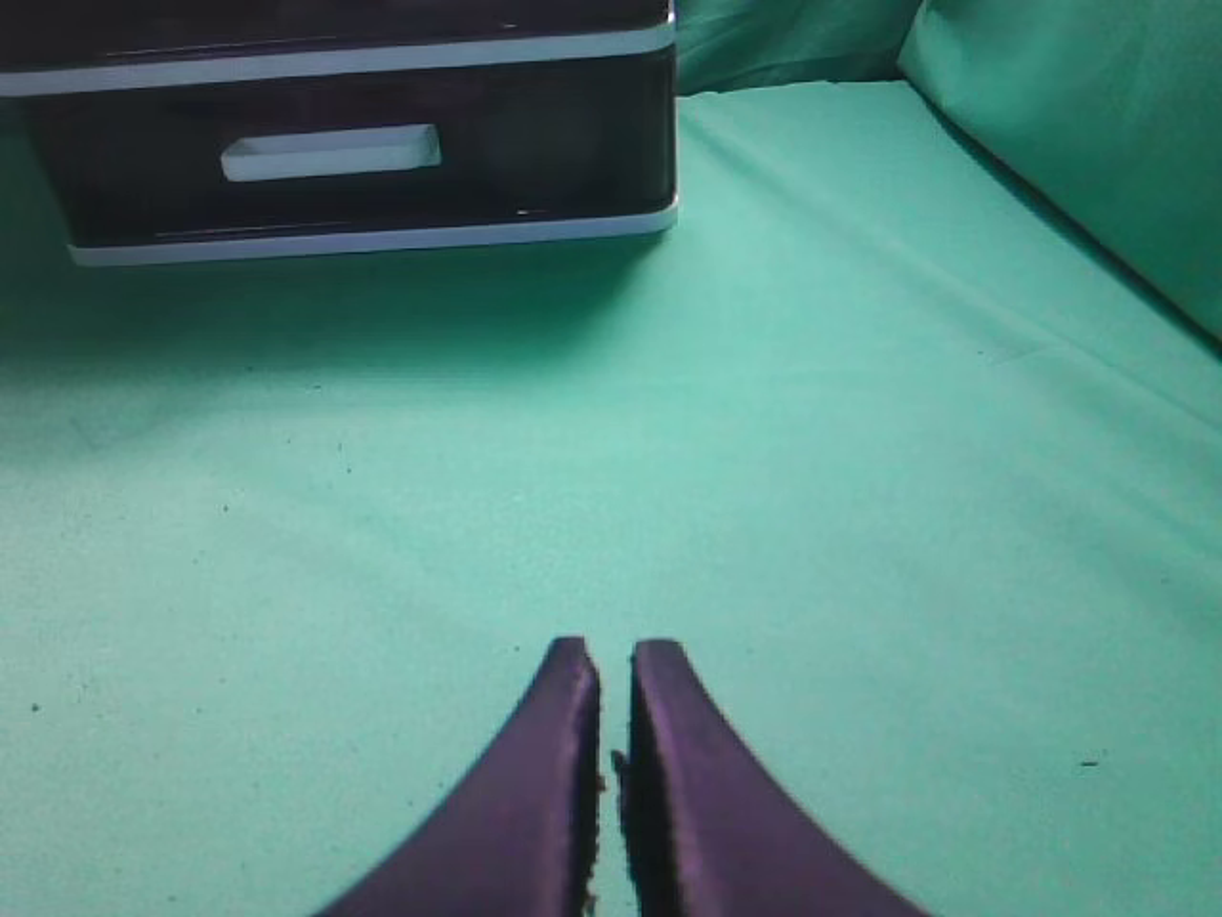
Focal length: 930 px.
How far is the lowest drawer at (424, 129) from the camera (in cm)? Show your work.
Actual size ≈ 31.6 cm
Edge pixels: (39, 155), (673, 113)
Apparent size = √((673 - 39)² + (155 - 113)²) = 635 px
Depth = focal length · actual size / apparent size = 930 · 31.6 / 635 = 46.3 cm
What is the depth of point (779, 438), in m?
0.36
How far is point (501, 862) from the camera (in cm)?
6.9
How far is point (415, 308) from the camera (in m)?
0.45
